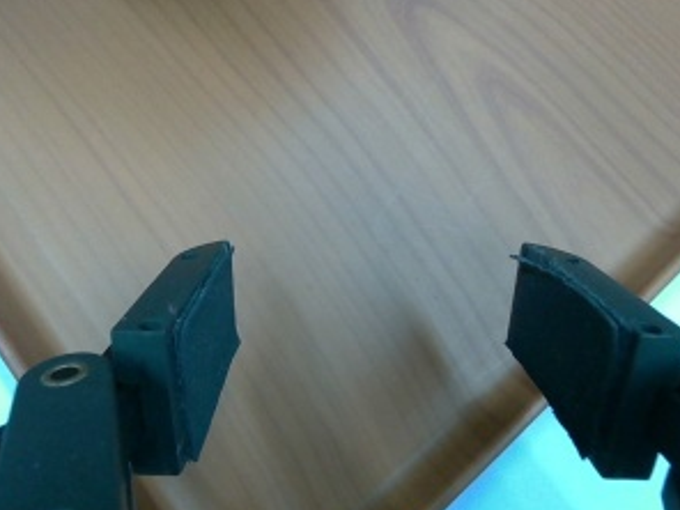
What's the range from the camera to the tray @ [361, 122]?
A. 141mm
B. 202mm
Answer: A
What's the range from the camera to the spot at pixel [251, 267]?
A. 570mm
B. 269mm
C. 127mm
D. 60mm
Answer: C
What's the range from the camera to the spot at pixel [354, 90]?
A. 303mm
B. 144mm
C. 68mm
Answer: B
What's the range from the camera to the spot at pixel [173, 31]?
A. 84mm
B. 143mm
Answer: B
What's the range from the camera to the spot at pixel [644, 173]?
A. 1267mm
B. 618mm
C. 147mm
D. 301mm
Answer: C
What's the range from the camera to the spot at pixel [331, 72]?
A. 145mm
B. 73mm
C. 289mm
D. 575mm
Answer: A
